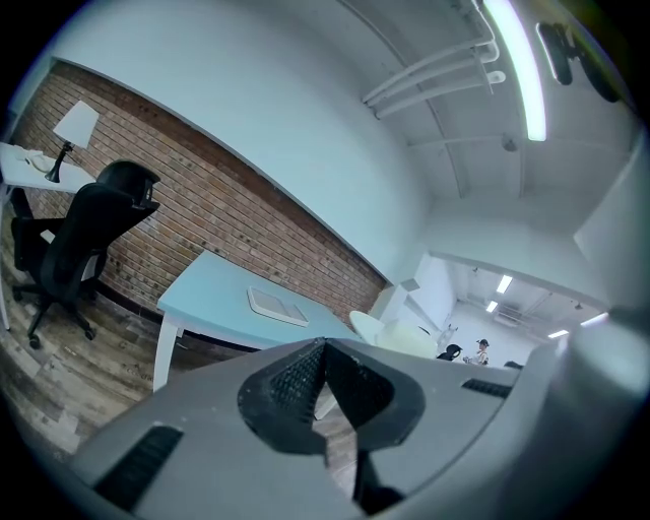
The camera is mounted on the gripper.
1. Tell me which of the point at [407, 218] and the point at [431, 282] sits nearer to the lens.
point at [407, 218]
2. Estimate the true distance between the point at [378, 284] and the point at [442, 270]. (in m)
2.62
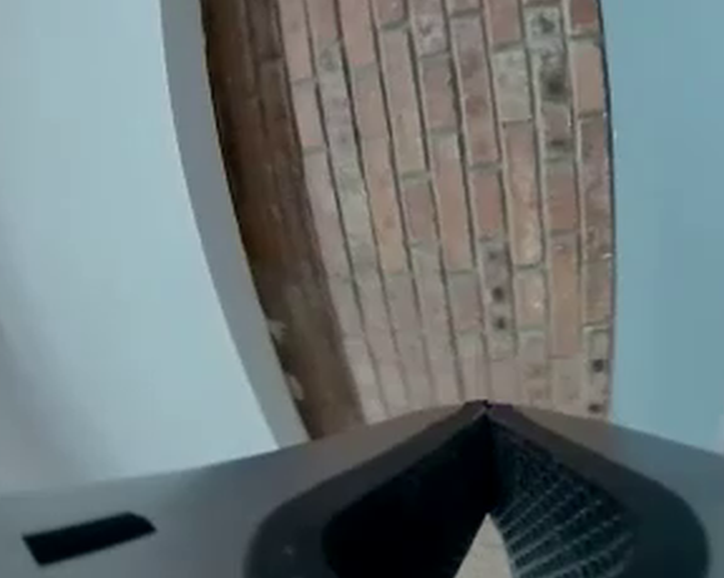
3. Tell me which of the point at [413, 31] and the point at [209, 408] sits nearer to the lens.
point at [413, 31]
4. Estimate the true distance between the point at [717, 348] and the point at [209, 408]. (in m)
0.95
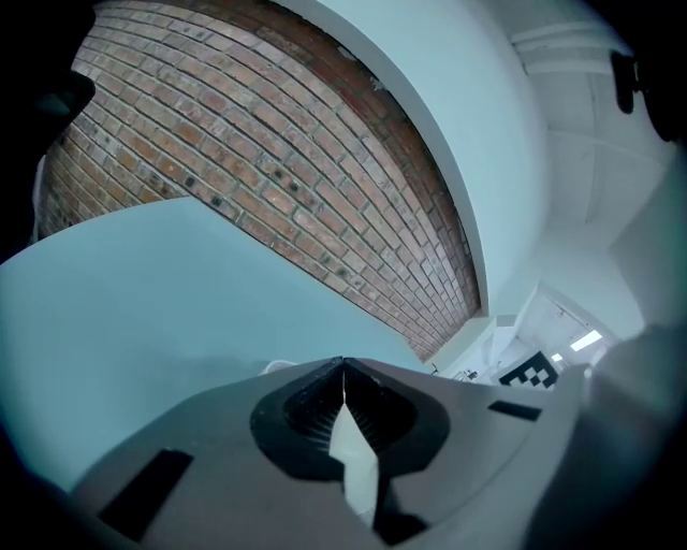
5. Tell me which of the point at [245, 368] and the point at [317, 304] sits nearer to the lens.
point at [245, 368]
6. Estimate the true distance between the point at [263, 241] and the point at [245, 368]. (in m)
0.45
